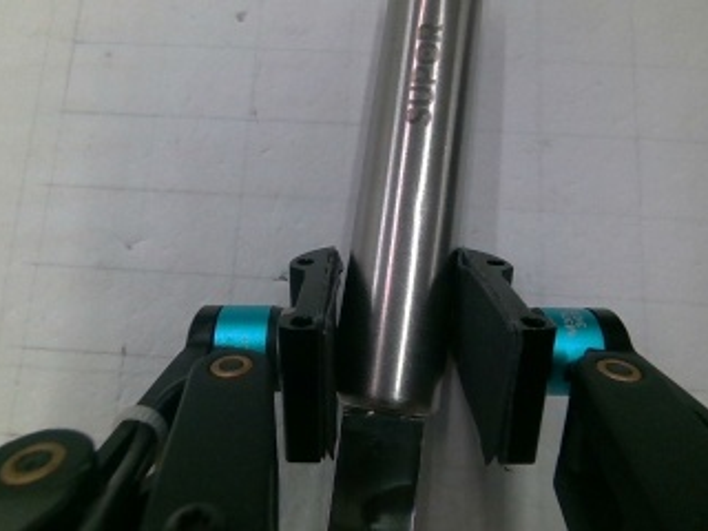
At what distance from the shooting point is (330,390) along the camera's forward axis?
0.076 m

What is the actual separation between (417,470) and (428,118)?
7.0 cm

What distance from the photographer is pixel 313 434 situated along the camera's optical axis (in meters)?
0.074

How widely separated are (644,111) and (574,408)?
0.087 meters

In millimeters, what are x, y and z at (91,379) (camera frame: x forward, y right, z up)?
(109, -60, -26)

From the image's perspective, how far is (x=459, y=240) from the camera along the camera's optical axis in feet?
0.316

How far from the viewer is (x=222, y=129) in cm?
11.8

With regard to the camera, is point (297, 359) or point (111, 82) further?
point (111, 82)

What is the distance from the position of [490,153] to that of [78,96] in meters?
0.104

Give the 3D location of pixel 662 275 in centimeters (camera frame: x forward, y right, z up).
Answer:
(11.2, 7.2, -0.2)

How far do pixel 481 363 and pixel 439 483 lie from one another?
0.041 m

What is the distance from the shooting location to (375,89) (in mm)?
113

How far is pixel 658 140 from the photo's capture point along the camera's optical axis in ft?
0.386

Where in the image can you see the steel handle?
(410, 200)

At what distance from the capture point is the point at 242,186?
11.6 centimetres

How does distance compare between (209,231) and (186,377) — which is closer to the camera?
(186,377)

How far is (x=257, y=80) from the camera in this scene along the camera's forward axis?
12.0 centimetres
